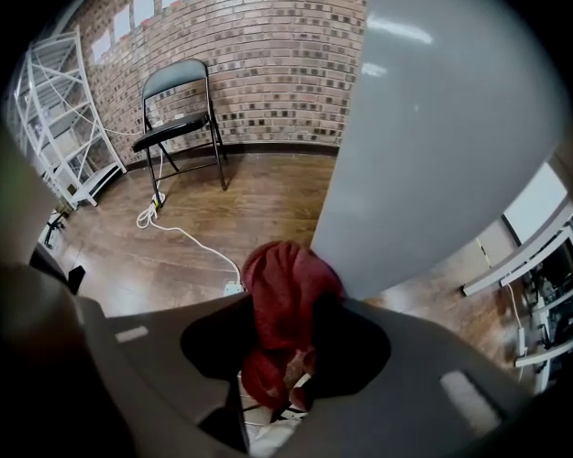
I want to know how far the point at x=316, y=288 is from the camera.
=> 89 millimetres
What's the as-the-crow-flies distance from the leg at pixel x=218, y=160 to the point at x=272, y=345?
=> 867 millimetres
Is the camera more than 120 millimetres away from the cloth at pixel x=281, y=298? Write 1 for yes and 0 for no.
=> 0
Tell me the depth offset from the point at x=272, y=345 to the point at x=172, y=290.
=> 346 millimetres
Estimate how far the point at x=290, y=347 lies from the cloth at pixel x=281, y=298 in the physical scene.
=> 36 millimetres
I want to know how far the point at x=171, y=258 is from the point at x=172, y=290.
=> 148 millimetres
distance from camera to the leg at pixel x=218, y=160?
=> 698 millimetres
